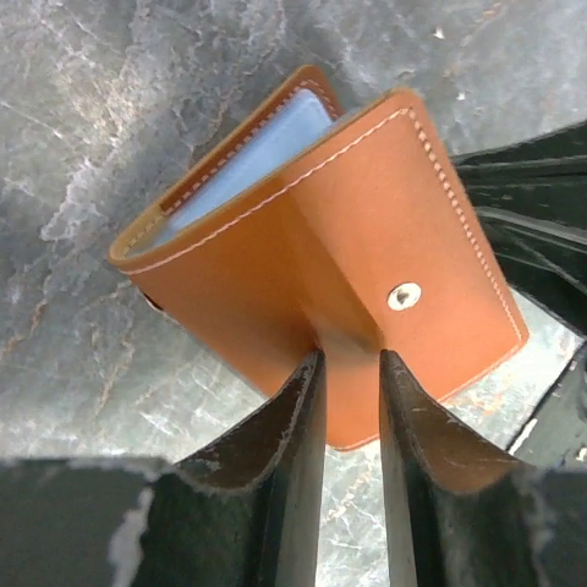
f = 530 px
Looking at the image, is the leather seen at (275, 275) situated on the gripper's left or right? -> That's left.
